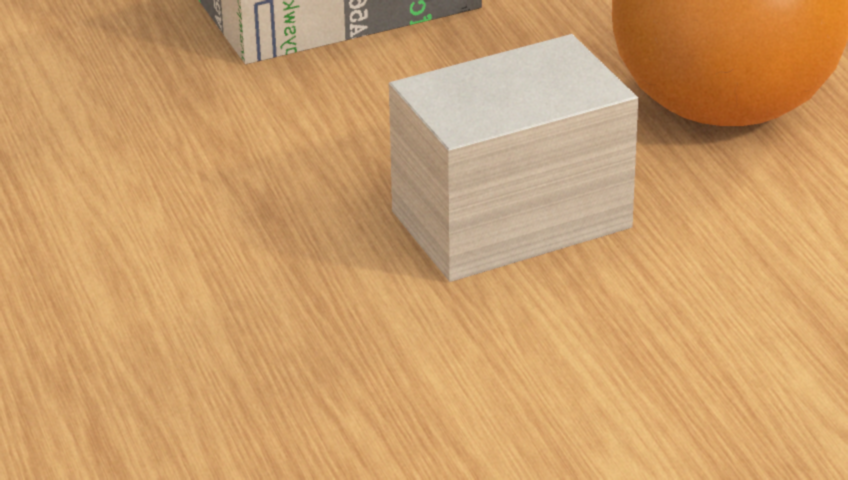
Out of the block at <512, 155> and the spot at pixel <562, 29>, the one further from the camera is the spot at pixel <562, 29>.
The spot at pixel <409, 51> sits 88.8 cm from the camera.
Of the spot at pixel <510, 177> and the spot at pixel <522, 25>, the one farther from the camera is the spot at pixel <522, 25>.
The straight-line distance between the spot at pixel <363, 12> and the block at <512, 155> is 15.7 cm.
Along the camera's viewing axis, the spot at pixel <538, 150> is 75.7 cm out.
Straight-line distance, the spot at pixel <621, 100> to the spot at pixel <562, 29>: 14.2 cm.
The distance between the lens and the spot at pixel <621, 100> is 76.2 cm.
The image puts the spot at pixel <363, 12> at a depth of 89.0 cm.
